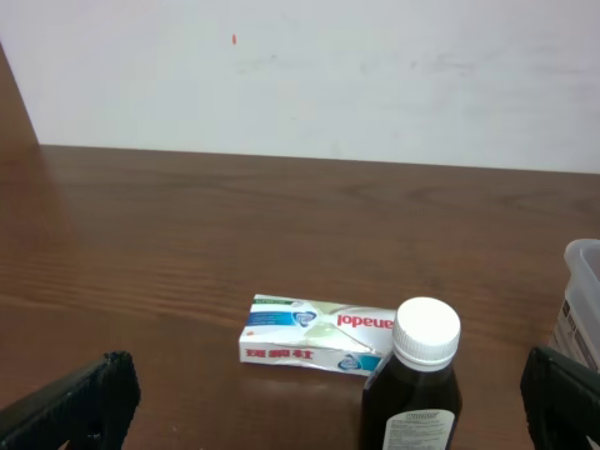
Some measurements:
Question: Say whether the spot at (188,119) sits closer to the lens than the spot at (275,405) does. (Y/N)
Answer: N

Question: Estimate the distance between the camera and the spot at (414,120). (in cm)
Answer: around 57.3 centimetres

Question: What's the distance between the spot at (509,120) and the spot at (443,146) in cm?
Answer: around 9.4 centimetres

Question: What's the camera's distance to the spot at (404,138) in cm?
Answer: around 58.9 centimetres

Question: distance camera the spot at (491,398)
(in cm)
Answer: around 26.9 centimetres

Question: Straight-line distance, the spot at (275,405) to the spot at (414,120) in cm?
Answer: around 44.3 centimetres

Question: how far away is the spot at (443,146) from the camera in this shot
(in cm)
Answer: around 58.5 centimetres

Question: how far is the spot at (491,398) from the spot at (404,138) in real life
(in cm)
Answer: around 40.4 centimetres

